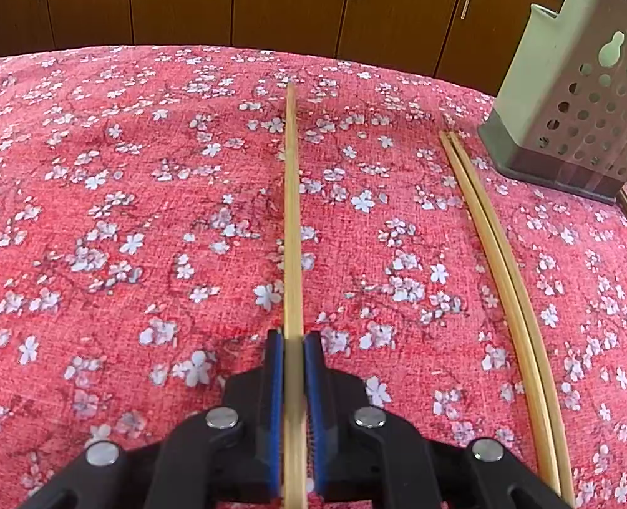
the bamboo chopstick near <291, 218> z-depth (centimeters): 16
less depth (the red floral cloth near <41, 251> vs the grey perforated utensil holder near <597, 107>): red floral cloth
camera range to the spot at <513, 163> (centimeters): 22
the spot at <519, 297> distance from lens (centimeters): 15
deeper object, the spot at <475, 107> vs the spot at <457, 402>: spot at <475, 107>
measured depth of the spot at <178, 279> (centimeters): 14
